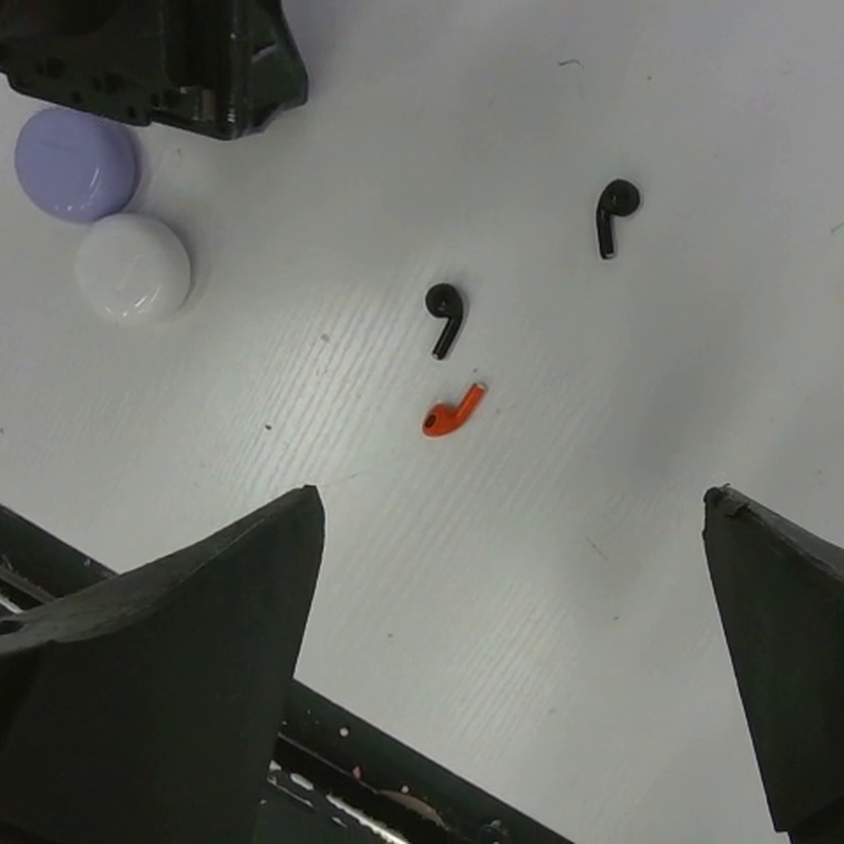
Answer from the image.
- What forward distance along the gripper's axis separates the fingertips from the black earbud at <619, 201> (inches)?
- Around 6.7 inches
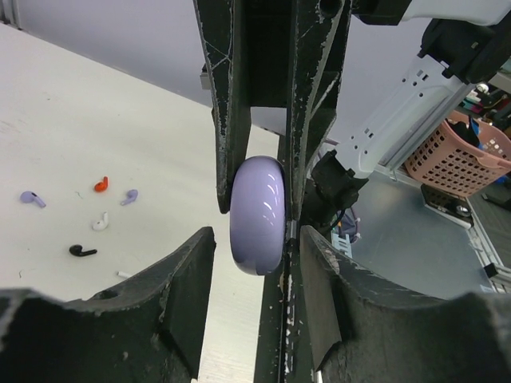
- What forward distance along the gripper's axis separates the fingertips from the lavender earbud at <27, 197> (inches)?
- Around 7.3 inches
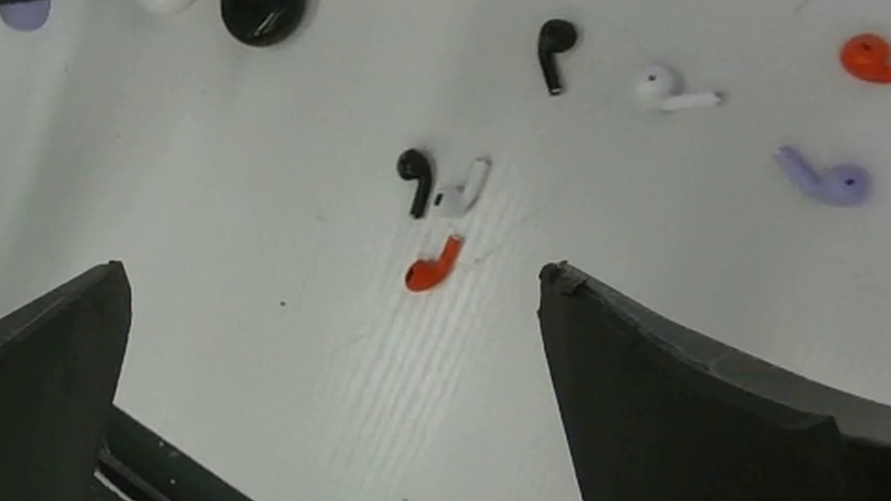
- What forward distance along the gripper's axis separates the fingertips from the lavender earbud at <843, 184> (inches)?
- Around 3.4 inches
